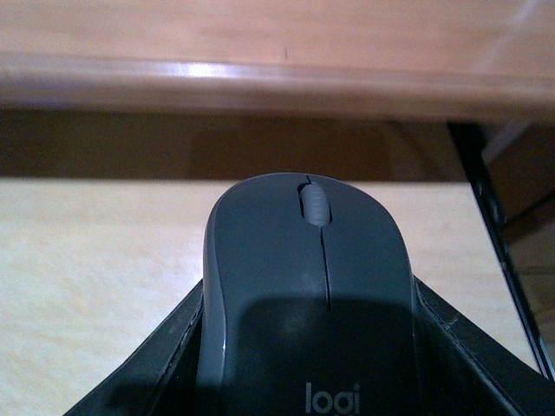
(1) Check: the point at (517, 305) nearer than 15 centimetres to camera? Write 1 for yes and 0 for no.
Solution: 0
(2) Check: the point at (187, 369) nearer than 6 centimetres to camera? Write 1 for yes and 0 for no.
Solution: 0
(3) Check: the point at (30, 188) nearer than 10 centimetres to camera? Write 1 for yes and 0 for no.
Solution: 0
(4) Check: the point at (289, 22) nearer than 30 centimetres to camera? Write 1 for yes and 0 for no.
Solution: 1
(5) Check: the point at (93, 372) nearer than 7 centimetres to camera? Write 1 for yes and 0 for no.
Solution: 0
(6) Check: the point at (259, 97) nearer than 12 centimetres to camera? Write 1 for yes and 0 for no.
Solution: 0
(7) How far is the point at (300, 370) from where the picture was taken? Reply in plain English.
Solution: Estimated at 6.9 centimetres.
